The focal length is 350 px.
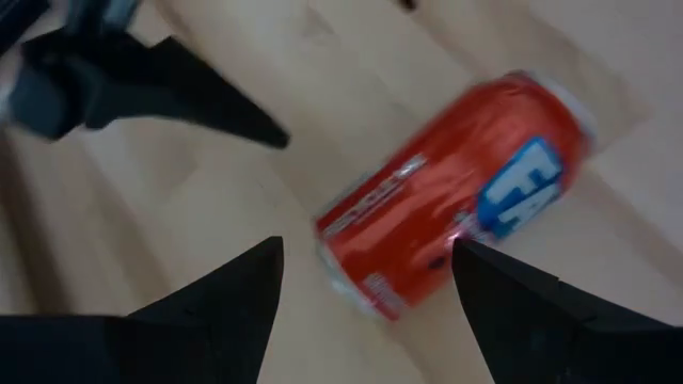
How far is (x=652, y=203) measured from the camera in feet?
0.557

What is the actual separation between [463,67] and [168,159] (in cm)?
22.1

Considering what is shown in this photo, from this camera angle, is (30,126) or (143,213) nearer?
(30,126)

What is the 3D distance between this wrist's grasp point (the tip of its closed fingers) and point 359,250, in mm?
33

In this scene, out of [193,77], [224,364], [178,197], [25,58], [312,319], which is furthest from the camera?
[178,197]

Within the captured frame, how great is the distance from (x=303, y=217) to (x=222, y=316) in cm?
16.1

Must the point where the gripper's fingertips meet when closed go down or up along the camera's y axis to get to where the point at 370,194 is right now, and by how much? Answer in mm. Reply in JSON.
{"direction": "up", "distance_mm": 20}

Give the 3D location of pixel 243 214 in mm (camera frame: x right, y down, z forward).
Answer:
(-68, 13, 234)

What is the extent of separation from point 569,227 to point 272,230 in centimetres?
17.1

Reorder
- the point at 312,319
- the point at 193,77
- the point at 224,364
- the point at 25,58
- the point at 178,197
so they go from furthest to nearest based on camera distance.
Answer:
the point at 178,197, the point at 312,319, the point at 193,77, the point at 25,58, the point at 224,364

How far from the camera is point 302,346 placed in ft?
0.673

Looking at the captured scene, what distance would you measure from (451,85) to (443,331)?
0.469ft

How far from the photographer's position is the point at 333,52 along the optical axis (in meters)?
0.240

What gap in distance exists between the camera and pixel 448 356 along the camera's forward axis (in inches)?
7.16

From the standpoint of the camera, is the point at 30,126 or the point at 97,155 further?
the point at 97,155

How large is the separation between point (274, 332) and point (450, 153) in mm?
151

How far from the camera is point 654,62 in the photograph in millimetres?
182

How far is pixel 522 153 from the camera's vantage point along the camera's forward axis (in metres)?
0.136

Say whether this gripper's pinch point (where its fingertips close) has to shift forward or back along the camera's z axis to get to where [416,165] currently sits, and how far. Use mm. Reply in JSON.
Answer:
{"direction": "forward", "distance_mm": 33}

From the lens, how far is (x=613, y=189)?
176mm

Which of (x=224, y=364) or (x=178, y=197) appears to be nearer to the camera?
(x=224, y=364)

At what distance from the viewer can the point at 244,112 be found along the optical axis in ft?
0.529

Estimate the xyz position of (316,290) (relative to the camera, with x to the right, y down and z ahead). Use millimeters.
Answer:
(-17, 58, 210)

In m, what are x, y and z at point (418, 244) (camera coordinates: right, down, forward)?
(0.031, 0.020, 0.141)

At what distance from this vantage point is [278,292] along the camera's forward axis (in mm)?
97

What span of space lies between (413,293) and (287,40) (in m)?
0.202

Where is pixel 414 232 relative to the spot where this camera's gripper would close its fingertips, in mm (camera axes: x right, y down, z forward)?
(19, -4, 31)
